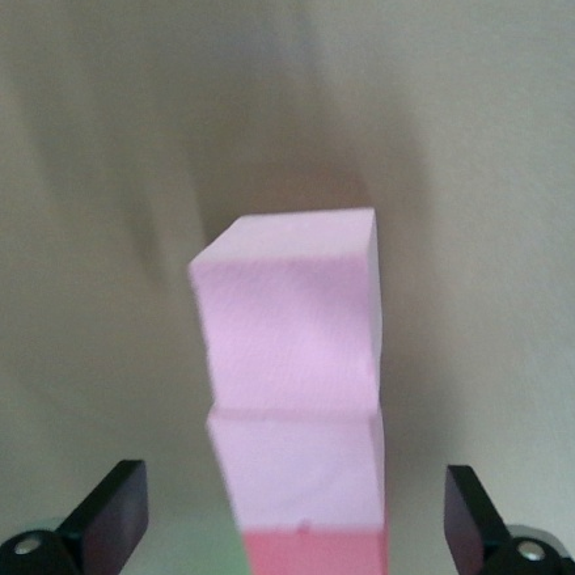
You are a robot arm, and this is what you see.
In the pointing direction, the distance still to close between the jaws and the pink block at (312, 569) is 46 millimeters.
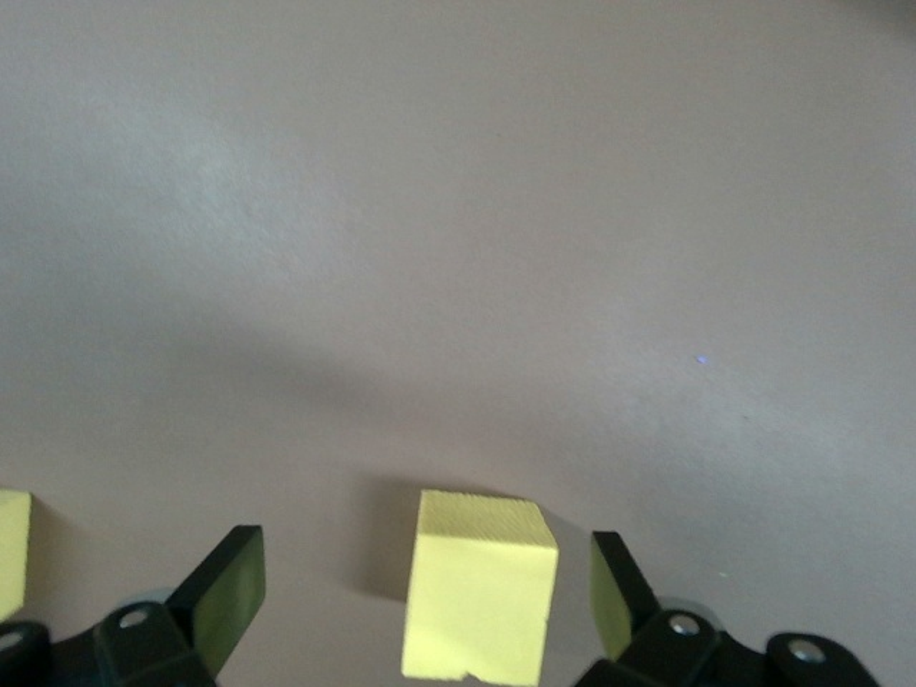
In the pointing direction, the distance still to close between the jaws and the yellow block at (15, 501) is 104 millimeters.
